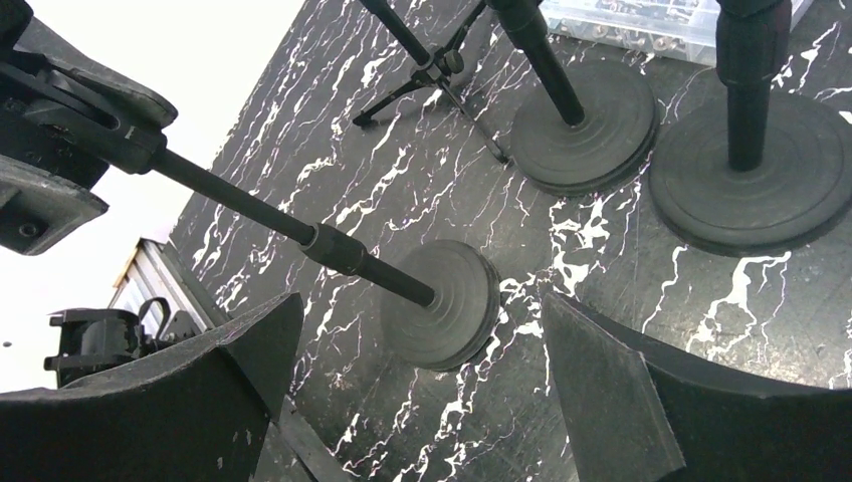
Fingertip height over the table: 19 centimeters
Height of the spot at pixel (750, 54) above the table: 13 centimeters
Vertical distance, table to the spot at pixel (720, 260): 0 centimeters
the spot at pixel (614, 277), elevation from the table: 0 centimeters
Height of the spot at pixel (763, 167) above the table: 2 centimeters
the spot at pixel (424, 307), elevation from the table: 2 centimeters
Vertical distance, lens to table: 31 centimeters
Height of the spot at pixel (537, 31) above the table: 12 centimeters
